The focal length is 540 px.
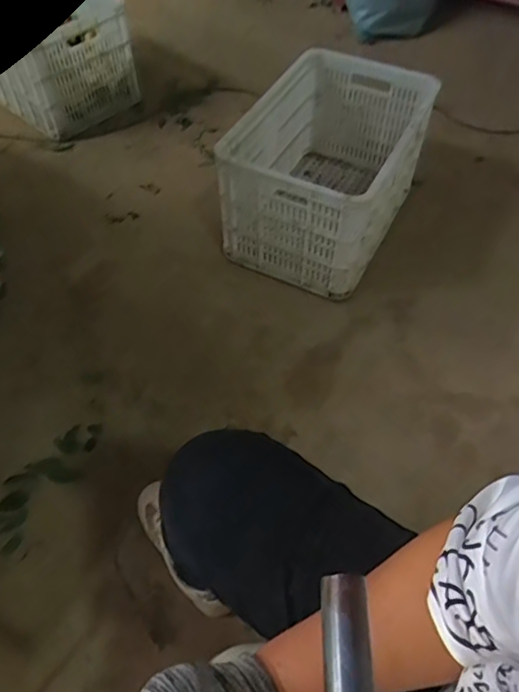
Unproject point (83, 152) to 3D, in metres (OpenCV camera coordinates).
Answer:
(-0.511, -0.564, 1.582)

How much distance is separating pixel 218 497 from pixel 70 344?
889 millimetres

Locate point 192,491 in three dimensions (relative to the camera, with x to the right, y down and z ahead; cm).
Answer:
(-6.6, 14.2, 53.2)

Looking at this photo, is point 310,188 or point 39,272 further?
point 39,272

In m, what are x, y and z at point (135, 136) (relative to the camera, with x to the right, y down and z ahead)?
(-0.376, -0.638, 1.656)

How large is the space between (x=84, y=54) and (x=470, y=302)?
1271mm

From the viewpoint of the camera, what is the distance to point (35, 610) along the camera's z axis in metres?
0.91

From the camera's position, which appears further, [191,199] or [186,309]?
[191,199]

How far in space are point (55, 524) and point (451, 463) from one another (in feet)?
2.47

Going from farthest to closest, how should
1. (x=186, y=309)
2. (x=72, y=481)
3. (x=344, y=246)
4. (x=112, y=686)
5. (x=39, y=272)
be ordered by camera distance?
(x=39, y=272)
(x=186, y=309)
(x=344, y=246)
(x=72, y=481)
(x=112, y=686)

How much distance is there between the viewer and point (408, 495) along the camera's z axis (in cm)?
102.1

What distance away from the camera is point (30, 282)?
138.9 cm

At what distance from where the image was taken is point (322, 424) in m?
1.09

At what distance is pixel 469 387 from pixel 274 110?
773mm

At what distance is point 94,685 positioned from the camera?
2.773ft

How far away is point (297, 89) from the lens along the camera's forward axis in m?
1.33

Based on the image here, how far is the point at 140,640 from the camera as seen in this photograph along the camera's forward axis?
2.895 ft

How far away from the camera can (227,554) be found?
50.6cm

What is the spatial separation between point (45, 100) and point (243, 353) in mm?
986

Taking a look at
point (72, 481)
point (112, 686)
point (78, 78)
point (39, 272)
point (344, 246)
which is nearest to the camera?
point (112, 686)

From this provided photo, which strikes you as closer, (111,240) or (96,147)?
(111,240)

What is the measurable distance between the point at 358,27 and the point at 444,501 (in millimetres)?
1676

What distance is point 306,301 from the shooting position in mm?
1242
